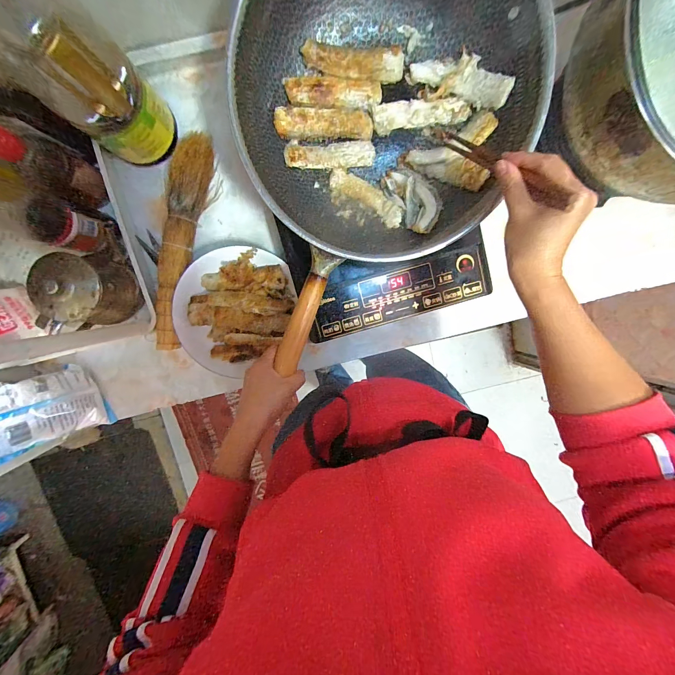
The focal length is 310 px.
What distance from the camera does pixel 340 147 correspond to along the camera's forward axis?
0.404m

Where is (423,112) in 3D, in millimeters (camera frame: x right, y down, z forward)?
(106, -276, 380)

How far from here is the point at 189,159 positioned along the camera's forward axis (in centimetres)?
41.8

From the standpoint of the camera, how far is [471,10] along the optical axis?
33.3cm

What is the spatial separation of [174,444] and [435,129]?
139.3 cm

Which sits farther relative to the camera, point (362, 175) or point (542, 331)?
point (362, 175)

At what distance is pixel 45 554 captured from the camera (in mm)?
1295

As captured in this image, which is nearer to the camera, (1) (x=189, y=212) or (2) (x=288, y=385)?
(2) (x=288, y=385)

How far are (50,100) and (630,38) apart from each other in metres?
0.553

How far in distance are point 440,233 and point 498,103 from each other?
152 millimetres

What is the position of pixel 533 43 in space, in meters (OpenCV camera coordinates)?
(0.198, -0.297, 0.314)

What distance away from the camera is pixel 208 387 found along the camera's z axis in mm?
517

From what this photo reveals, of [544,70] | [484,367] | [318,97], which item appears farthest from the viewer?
[484,367]

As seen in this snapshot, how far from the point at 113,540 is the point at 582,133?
7.101 ft

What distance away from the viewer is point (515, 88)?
0.341 meters

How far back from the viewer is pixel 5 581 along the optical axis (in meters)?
1.187

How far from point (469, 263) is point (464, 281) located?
1.02 inches

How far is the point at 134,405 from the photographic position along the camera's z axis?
1.686ft

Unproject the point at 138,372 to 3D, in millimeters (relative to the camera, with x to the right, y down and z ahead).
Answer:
(-326, 58, 508)

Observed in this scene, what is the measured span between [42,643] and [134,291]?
1.764 meters

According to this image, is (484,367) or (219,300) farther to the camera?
(484,367)

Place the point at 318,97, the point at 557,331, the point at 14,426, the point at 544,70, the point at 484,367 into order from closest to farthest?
the point at 557,331 → the point at 544,70 → the point at 318,97 → the point at 14,426 → the point at 484,367

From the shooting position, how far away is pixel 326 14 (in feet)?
1.138
